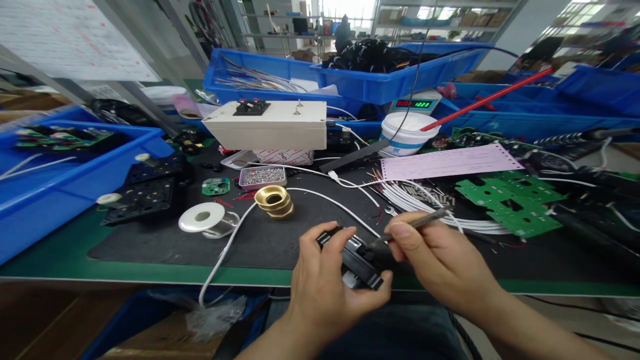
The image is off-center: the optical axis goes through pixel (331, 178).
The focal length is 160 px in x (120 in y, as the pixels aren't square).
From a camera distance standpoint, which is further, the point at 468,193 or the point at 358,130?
the point at 358,130

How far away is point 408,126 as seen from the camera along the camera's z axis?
40.8 cm

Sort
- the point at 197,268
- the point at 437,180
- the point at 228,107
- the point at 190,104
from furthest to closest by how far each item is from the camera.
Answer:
the point at 190,104 > the point at 437,180 > the point at 228,107 > the point at 197,268

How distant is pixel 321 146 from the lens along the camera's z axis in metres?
0.297

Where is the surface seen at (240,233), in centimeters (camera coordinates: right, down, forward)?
(-15.3, 12.2, 26.2)

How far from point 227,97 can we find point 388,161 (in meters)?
0.458

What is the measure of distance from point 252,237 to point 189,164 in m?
0.294

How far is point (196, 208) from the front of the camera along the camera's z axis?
235 mm

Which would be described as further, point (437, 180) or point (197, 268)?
point (437, 180)

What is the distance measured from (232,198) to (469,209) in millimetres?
475

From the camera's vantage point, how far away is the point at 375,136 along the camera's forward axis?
0.481 m

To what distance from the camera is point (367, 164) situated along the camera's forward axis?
1.319ft

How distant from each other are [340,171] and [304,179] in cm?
9.2

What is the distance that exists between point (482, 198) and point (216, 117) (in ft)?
1.687

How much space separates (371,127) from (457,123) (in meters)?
0.230

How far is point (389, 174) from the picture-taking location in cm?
36.6

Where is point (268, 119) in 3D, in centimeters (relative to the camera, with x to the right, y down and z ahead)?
(-10.2, -13.0, 25.4)

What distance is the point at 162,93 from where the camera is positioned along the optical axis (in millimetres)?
451

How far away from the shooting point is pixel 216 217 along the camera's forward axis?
0.229m

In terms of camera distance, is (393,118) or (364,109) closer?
(393,118)

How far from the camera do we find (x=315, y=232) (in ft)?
0.580

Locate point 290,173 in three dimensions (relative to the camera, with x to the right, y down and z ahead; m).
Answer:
(-0.094, -0.018, 0.360)

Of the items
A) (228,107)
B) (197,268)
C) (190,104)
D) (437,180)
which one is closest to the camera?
(197,268)
